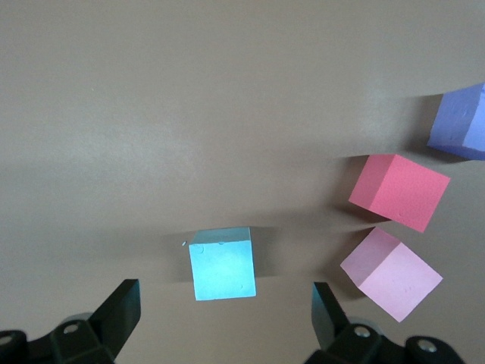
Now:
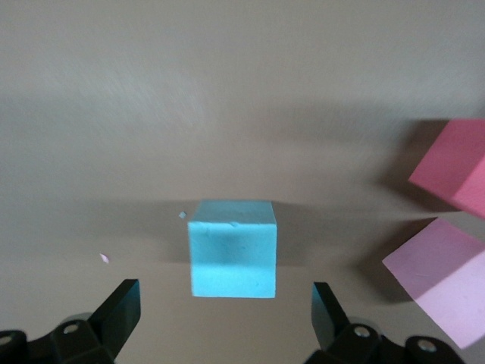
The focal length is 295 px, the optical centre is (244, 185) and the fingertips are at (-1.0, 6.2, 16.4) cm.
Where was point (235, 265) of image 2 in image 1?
[224, 273]
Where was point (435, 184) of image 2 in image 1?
[361, 201]
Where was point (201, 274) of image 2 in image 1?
[201, 282]
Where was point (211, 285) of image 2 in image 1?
[209, 290]
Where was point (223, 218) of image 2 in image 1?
[213, 240]
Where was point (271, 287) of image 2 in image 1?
[252, 287]
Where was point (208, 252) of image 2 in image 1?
[204, 266]
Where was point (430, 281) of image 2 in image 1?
[367, 272]
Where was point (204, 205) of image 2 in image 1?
[199, 233]
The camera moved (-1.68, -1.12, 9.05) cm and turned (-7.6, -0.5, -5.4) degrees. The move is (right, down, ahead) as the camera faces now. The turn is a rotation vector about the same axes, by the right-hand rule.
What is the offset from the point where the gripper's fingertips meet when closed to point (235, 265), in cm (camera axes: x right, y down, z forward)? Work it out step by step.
Same point in image 1: (224, 273)
Lens distortion: small
With the camera's turn undone = (224, 273) rotated by (7.6, 0.5, 5.4) degrees = (221, 230)
Parallax in y = 230 - 265 = -35 px
Pixels from centre = 230 - 185 = 45 px
Depth = (focal length * move down - pixels from centre * move ahead) / parallax = (295 * (-1.12) - 45 * 9.05) / (-35) = (-330.4 - 407.25) / (-35) = -737.65 / (-35) = 21.1 cm
Right of the camera = (x - centre x) * depth / focal length = (235 - 244) * 21.1 / 295 = -0.6 cm
Down from the camera = (y - centre y) * depth / focal length = (265 - 185) * 21.1 / 295 = 5.7 cm
Offset = (right, down, depth) - fingertips = (-0.6, 5.7, 21.1) - (-1.0, 6.2, 16.4) = (0.4, -0.5, 4.7) cm
Is that point where the fingertips would close? no
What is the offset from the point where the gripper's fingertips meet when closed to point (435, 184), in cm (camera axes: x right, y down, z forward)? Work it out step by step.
Same point in image 1: (361, 201)
Lens distortion: small
With the camera's turn undone = (361, 201) rotated by (7.6, 0.5, 5.4) degrees = (364, 173)
Parallax in x = 364 - 435 = -71 px
Pixels from centre = 364 - 244 = 120 px
Depth = (focal length * move right - pixels from centre * move ahead) / parallax = (295 * (-1.68) - 120 * 9.05) / (-71) = (-495.6 - 1086) / (-71) = -1581.6 / (-71) = 22.3 cm
Right of the camera = (x - centre x) * depth / focal length = (435 - 244) * 22.3 / 295 = 14.4 cm
Down from the camera = (y - centre y) * depth / focal length = (184 - 185) * 22.3 / 295 = -0.1 cm
Offset = (right, down, depth) - fingertips = (14.4, -0.1, 22.3) - (-1.0, 6.2, 16.4) = (15.4, -6.3, 5.9) cm
Is that point where the fingertips would close? no
